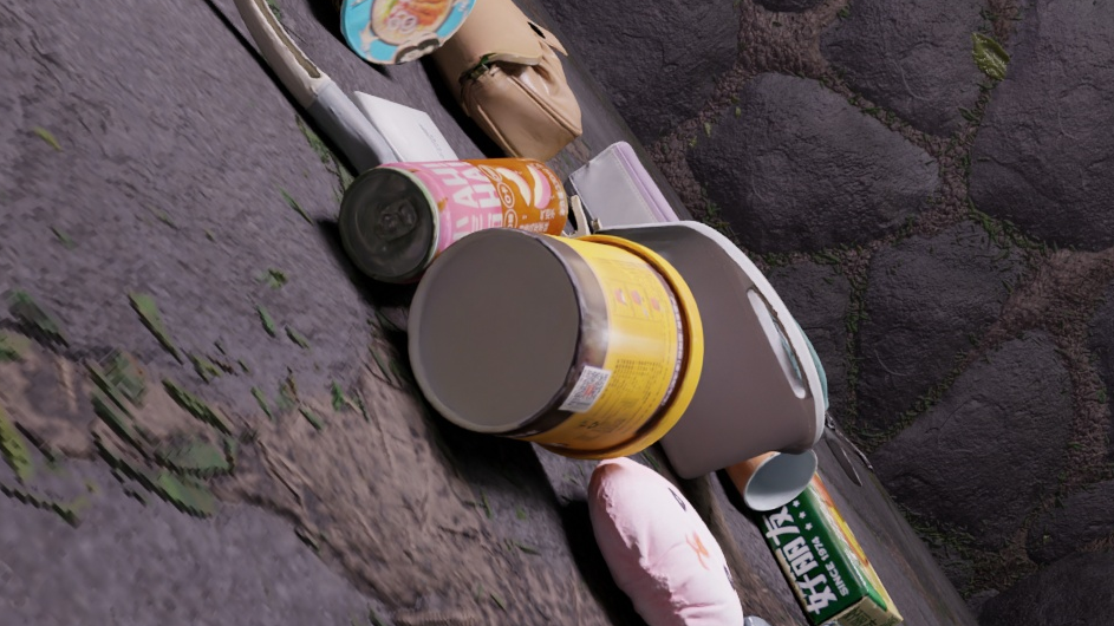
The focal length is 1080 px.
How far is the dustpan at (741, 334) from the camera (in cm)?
88.8
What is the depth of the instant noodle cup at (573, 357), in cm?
52.9
